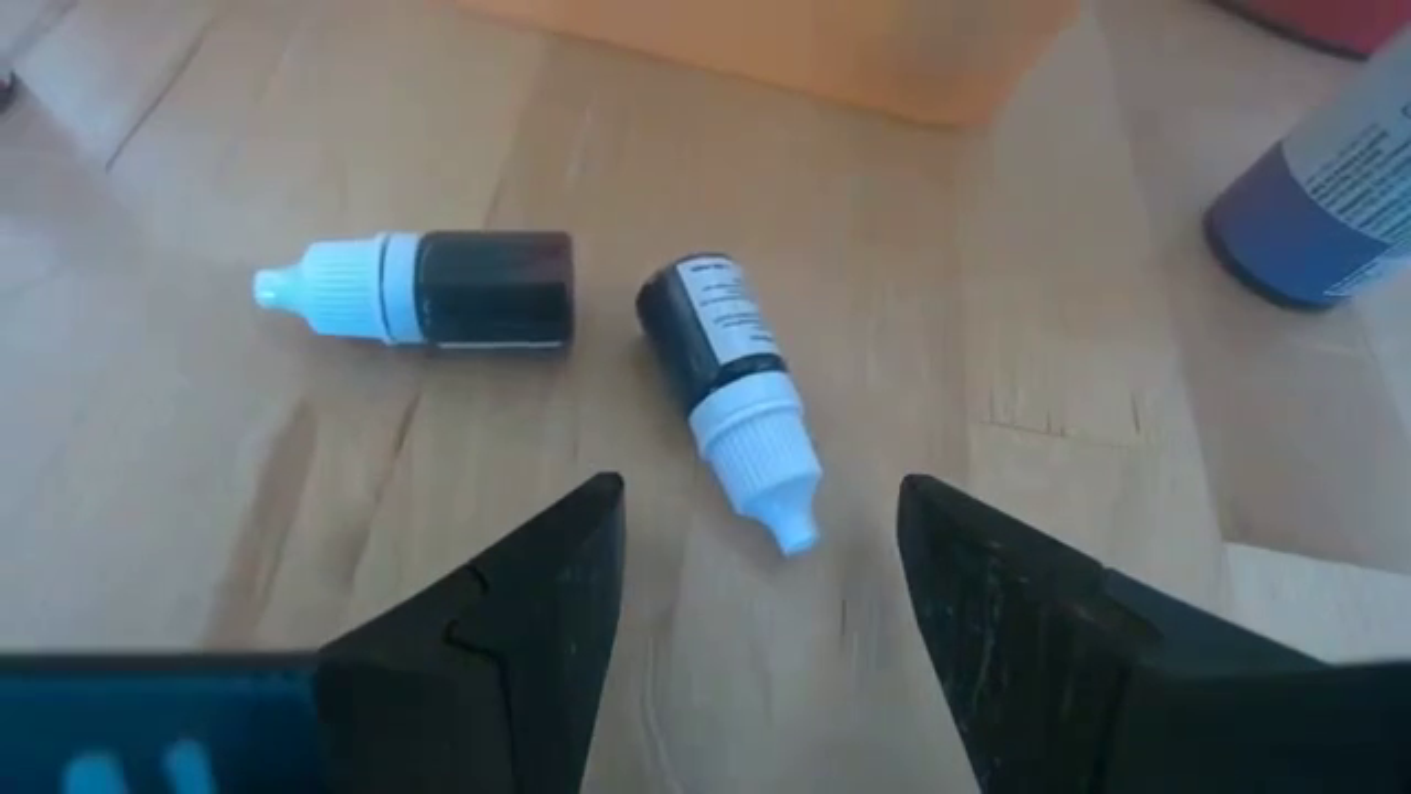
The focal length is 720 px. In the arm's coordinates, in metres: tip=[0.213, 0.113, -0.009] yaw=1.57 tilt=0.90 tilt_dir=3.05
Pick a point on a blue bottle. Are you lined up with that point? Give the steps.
Blue bottle: at (1323, 188)
Going straight down, the gripper lands at: (775, 518)
Offset right in the image ≈ 0.108 m
Offset up in the image ≈ 0.066 m
Image right, in the arm's axes = (cos(yaw), sin(yaw)) = (cos(1.57), sin(1.57)) = (0.001, 1.000)
Image up, in the arm's axes = (-sin(yaw), cos(yaw)) = (-1.000, 0.001)
Move = offset right · image right + offset up · image up = 0.108 · (0.001, 1.000) + 0.066 · (-1.000, 0.001) = (-0.066, 0.108) m
New position = tip + move = (0.213, 0.113) + (-0.066, 0.108) = (0.147, 0.221) m
Distance to move = √((-0.066)² + 0.108²) = 0.127 m
Lined up (within 0.02 m)? 0.127 ≥ 0.02, so no
